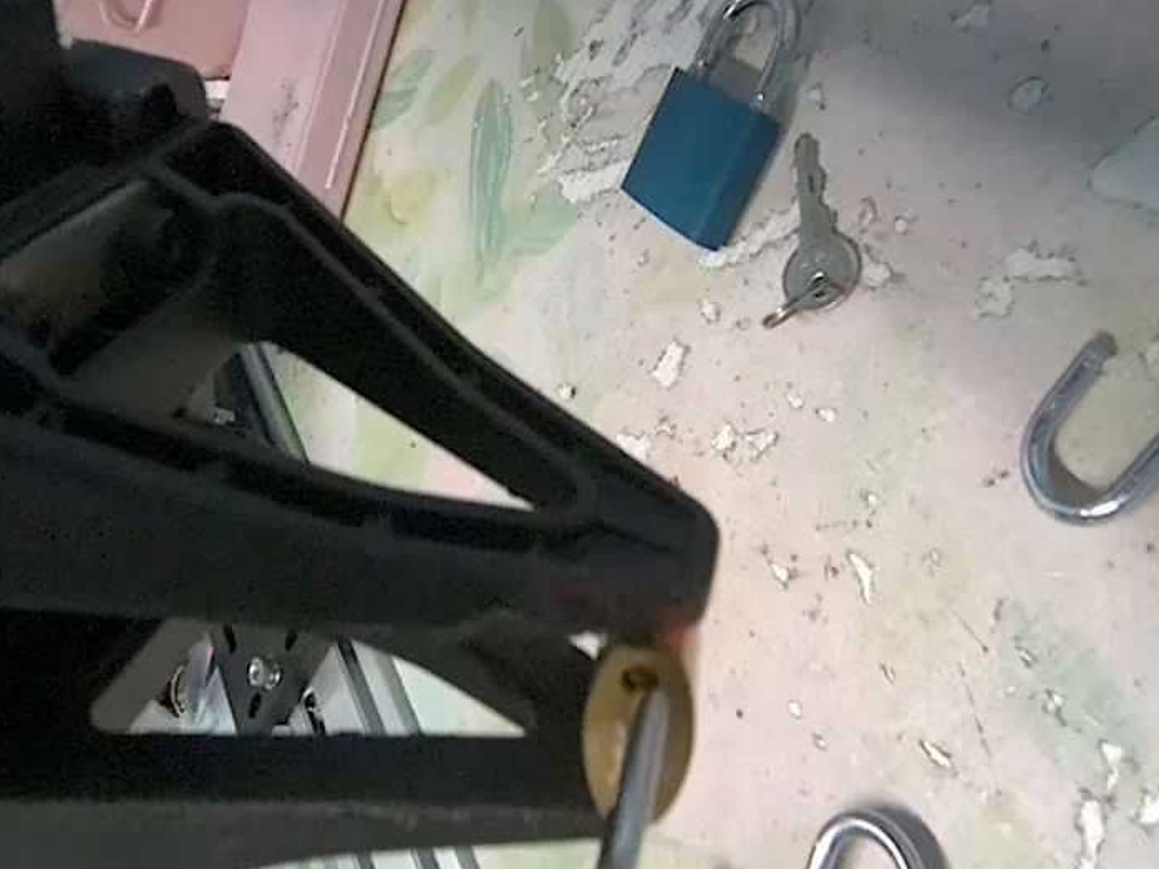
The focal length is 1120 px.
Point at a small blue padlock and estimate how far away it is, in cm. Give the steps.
Position in the image: (713, 133)
Endpoints: (669, 83), (782, 135)
Apparent size = √((782 - 669)² + (135 - 83)²) = 124 px
Physical size ≈ 3.4 cm
Depth = focal length × physical size / apparent size = 1120 × 3.4 / 124 = 30.7 cm
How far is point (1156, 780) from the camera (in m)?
0.197
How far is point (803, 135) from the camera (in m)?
0.281
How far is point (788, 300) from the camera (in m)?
0.269
